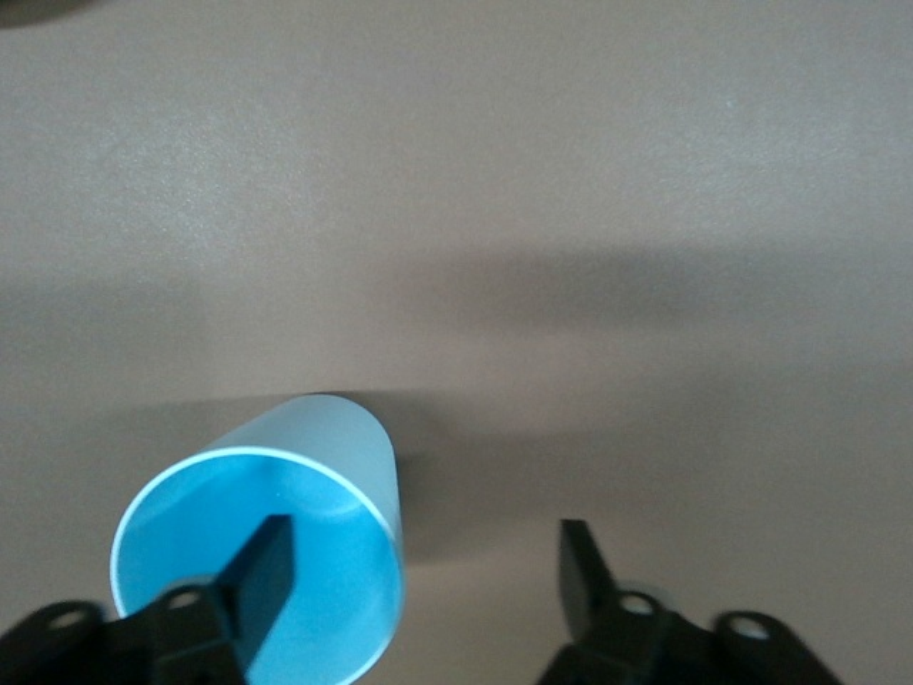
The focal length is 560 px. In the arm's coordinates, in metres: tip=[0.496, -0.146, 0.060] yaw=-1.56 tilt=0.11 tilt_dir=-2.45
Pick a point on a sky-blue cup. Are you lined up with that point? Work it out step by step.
Sky-blue cup: pixel (311, 460)
Going straight down, the gripper lands at: (425, 469)
Offset right in the image: about -0.028 m
Offset up in the image: about 0.038 m
Image right, in the arm's axes = (cos(yaw), sin(yaw)) = (cos(-1.56), sin(-1.56)) = (0.011, -1.000)
Image up, in the arm's axes = (-sin(yaw), cos(yaw)) = (1.000, 0.011)
Move = offset right * image right + offset up * image up = -0.028 * (0.011, -1.000) + 0.038 * (1.000, 0.011) = (0.038, 0.028) m
Target = tip + move = (0.496, -0.146) + (0.038, 0.028) = (0.534, -0.118) m
Length of the move = sqrt(0.038^2 + 0.028^2) = 0.047 m
Lined up (within 0.02 m)? 0.047 >= 0.02, so no
